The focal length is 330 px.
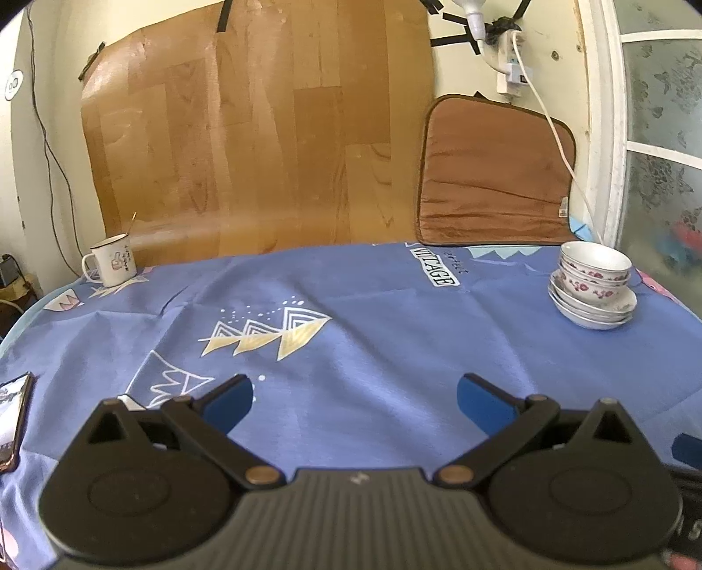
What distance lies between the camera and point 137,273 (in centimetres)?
54.7

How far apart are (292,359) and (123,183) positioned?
60.6 centimetres

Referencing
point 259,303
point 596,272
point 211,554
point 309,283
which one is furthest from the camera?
point 309,283

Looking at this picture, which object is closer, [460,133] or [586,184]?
[460,133]

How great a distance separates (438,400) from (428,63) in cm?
58.7

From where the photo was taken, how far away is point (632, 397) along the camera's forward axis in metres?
0.208

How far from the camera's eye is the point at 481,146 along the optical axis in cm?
56.1

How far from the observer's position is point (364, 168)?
59.4cm

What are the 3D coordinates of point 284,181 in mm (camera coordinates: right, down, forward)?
(-145, -232, 591)

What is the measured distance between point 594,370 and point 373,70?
58.4cm

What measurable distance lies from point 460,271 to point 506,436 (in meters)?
0.392

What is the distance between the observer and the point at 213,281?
44.8 centimetres

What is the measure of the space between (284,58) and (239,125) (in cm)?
15.7

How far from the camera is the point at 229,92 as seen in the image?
0.495 m

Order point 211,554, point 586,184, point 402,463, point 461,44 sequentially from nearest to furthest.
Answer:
point 211,554
point 402,463
point 461,44
point 586,184

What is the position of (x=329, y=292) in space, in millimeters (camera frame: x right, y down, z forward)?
(-38, -12, 406)

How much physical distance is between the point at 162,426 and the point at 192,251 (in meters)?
0.610

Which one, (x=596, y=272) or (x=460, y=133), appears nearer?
(x=596, y=272)

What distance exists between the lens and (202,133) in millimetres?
527

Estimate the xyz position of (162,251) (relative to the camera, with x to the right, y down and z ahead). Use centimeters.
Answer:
(-41.5, -10.5, 59.6)

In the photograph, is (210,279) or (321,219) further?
(321,219)

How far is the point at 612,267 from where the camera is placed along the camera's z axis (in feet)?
0.959

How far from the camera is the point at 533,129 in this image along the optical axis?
54.4 centimetres
